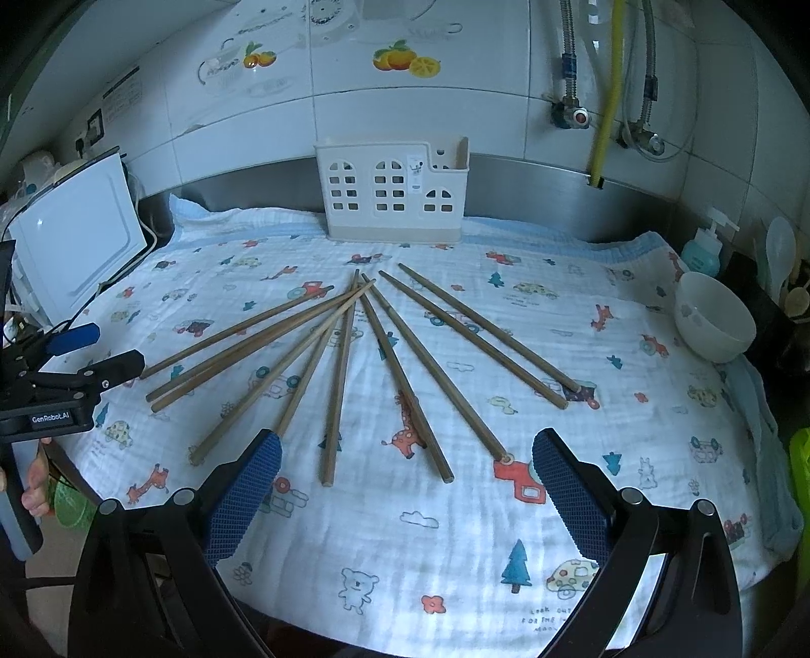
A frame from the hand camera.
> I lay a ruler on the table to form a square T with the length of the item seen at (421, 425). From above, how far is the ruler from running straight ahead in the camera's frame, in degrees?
70
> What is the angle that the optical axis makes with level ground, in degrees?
41
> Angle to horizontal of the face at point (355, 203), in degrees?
88
